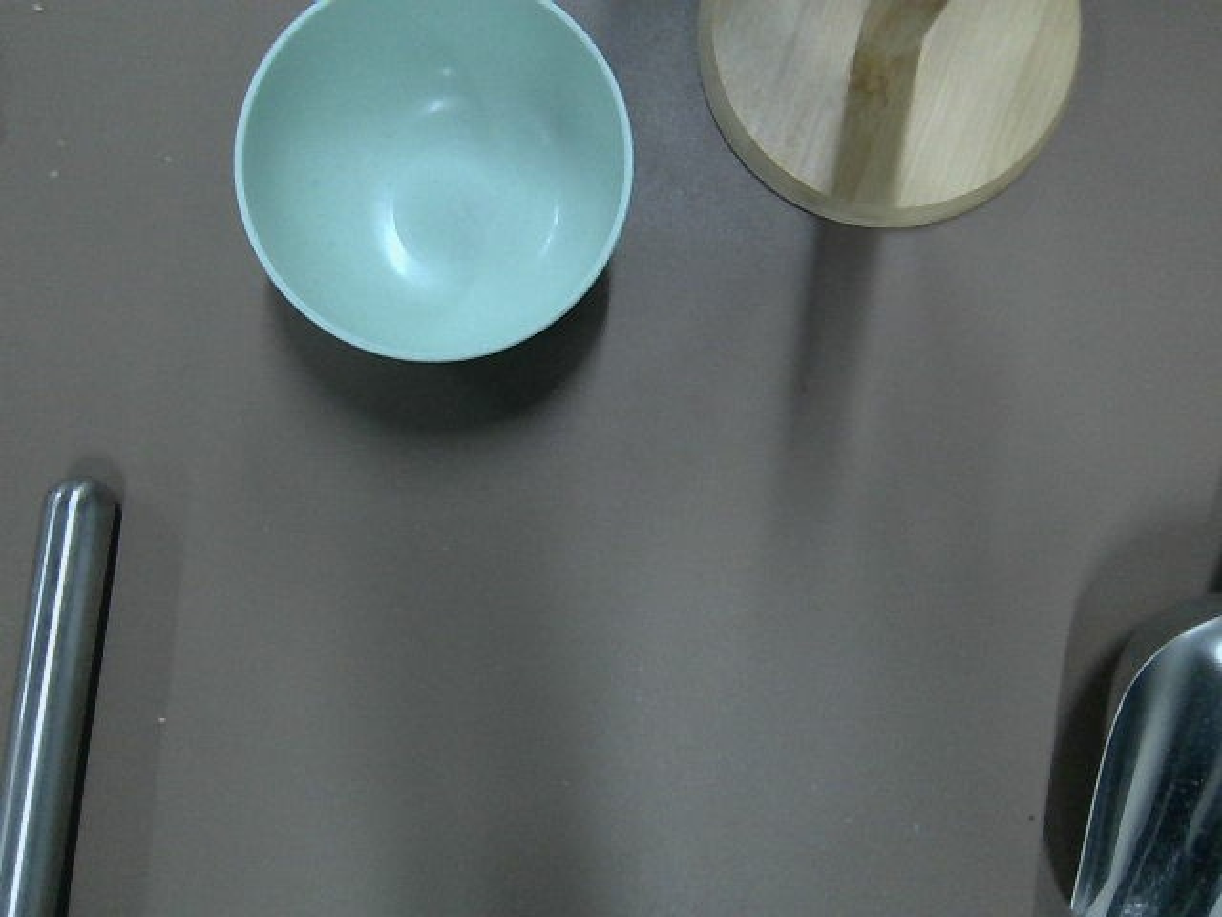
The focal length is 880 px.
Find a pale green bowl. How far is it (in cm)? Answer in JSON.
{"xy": [434, 148], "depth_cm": 34.2}
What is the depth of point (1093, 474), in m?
0.349
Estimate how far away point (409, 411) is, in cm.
35.1
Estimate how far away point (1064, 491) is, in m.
0.349
